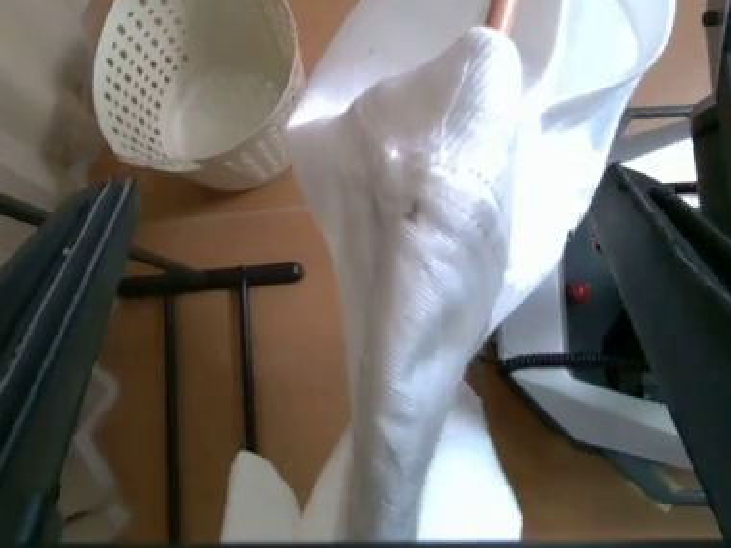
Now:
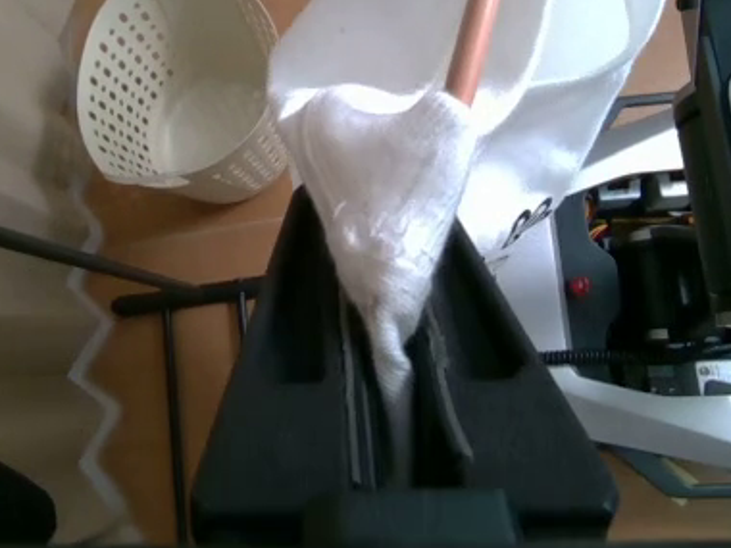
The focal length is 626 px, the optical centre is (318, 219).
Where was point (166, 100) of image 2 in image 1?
[179, 86]
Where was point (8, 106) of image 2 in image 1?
[25, 82]
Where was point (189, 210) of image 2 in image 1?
[196, 196]
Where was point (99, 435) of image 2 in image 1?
[95, 413]
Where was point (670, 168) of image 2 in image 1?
[680, 180]
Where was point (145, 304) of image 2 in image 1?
[148, 287]
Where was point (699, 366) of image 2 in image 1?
hidden
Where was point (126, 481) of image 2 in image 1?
[119, 460]
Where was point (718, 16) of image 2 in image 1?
out of view
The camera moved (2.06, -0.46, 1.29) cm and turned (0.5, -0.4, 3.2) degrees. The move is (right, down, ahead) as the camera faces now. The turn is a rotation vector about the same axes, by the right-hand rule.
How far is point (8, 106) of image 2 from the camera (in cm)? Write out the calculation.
Match in image 1: (25, 82)
Lens distortion: small
With the camera's turn undone = (25, 82) rotated by (-0.5, 0.4, -3.2) degrees = (24, 104)
Disparity in x = 24 - 8 = 16 px
Pixels from centre = 24 - 318 = -294 px
Depth = (focal length * move right - pixels from centre * move ahead) / disparity = (626 * 2.06 - (-294) * 1.29) / 16 = (1289.56 - (-379.26)) / 16 = 1668.82 / 16 = 104.3 cm
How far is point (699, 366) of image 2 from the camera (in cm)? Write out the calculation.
Match in image 1: hidden, so can't triangulate
Depth ≈ 95.8 cm
